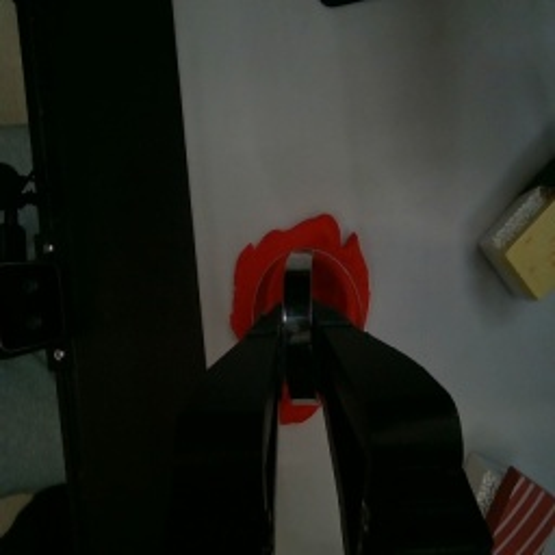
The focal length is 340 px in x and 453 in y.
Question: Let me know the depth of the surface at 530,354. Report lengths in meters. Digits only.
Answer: 0.217

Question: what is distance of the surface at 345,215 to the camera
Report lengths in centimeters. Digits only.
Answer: 22.8

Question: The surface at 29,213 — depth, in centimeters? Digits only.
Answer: 25.6

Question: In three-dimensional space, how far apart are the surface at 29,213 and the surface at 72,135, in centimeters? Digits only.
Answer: 5.7

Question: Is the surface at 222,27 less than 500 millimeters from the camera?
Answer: Yes.

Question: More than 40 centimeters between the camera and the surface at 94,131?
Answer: No.

